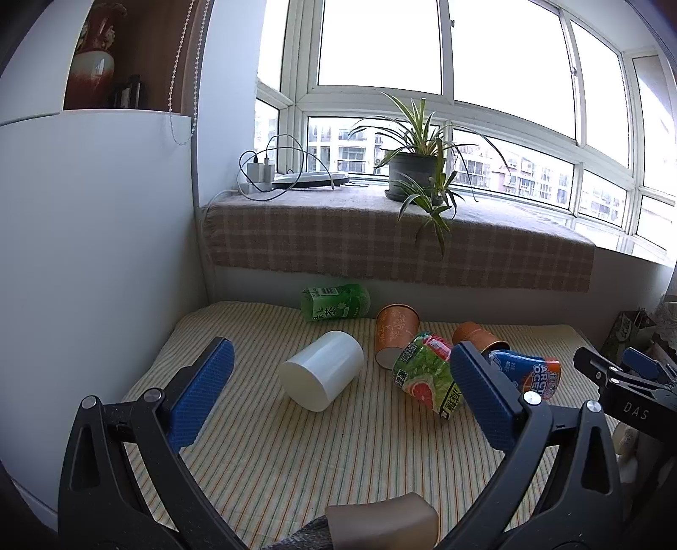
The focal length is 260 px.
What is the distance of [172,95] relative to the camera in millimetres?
363

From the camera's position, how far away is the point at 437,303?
19.59 inches

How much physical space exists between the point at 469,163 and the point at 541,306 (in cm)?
86.2

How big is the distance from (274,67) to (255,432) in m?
1.212

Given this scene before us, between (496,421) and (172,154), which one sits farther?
(172,154)

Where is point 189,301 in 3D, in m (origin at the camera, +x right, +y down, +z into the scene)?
(-0.321, 0.072, 0.488)

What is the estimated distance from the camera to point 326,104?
3.293 ft

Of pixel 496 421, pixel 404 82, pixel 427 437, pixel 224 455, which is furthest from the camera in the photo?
pixel 404 82

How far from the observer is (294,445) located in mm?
233

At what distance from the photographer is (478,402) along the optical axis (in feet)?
0.242

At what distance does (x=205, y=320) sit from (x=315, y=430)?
29.6cm

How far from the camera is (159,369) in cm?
29.6

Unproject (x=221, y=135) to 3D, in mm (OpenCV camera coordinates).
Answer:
(-279, -312, 512)

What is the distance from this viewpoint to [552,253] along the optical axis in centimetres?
42.6

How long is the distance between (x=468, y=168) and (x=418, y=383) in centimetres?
115.5

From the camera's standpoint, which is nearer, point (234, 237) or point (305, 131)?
point (234, 237)

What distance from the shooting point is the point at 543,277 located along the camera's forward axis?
0.448 m

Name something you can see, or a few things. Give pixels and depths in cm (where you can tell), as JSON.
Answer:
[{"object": "white cup", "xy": [324, 370], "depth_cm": 26.9}, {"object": "potted plant", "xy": [417, 169], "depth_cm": 52.7}, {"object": "green-and-red labelled bottle", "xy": [427, 377], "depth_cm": 26.3}, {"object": "green tea bottle", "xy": [334, 303], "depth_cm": 44.3}, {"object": "white cabinet", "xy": [85, 254]}]
